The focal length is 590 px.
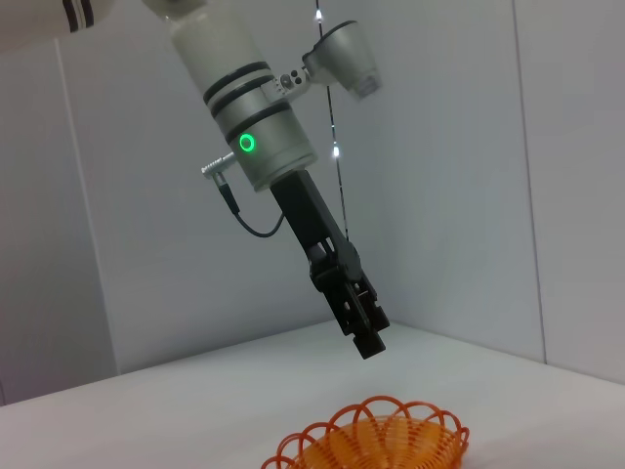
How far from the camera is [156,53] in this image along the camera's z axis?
2.867 feet

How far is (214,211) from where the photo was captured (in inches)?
36.43

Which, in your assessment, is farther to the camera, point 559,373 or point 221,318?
point 221,318

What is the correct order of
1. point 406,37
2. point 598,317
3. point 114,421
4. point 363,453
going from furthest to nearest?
point 406,37 > point 114,421 > point 598,317 > point 363,453

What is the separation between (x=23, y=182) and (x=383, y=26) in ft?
1.772

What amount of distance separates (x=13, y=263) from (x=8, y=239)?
0.033 meters

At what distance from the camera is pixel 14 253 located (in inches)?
32.39

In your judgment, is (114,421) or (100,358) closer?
(114,421)

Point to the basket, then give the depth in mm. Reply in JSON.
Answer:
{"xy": [375, 444], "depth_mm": 492}

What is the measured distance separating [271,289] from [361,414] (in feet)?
1.357

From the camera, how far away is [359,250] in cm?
100.7

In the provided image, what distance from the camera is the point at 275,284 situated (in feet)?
3.209

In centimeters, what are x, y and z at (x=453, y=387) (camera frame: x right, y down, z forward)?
(14.5, 16.3, 63.9)

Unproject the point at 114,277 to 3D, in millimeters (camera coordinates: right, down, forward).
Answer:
(-296, 60, 864)

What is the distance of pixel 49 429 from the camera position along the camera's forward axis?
66.8 centimetres

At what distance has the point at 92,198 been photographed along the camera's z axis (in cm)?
84.7

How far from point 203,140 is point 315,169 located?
0.198m

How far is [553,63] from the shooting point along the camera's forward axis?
1.927 feet
